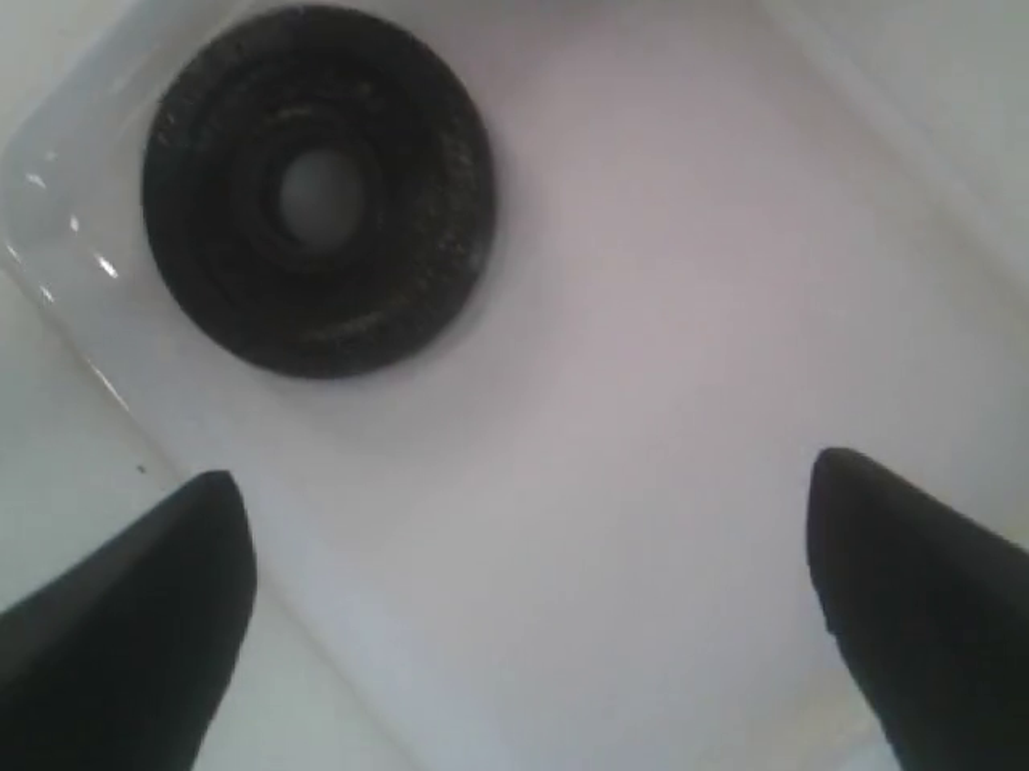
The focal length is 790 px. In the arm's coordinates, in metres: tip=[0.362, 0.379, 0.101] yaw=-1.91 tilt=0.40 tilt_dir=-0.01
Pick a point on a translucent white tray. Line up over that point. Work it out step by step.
Translucent white tray: pixel (642, 403)
Where the gripper would land: (550, 480)
Offset right in the picture ≈ 0.023 m
Offset up in the picture ≈ 0.021 m
Picture right, in the arm's axes = (cos(yaw), sin(yaw)) = (cos(-1.91), sin(-1.91)) = (-0.333, -0.943)
Picture up, in the arm's axes = (-sin(yaw), cos(yaw)) = (0.943, -0.333)
Move = offset right × picture right + offset up × picture up = 0.023 × (-0.333, -0.943) + 0.021 × (0.943, -0.333) = (0.012, -0.029) m
New position = tip + move = (0.362, 0.379) + (0.012, -0.029) = (0.374, 0.350) m
Distance to move = √(0.012² + (-0.029)²) = 0.031 m
Already lined up (within 0.02 m)? 0.031 ≥ 0.02, so no
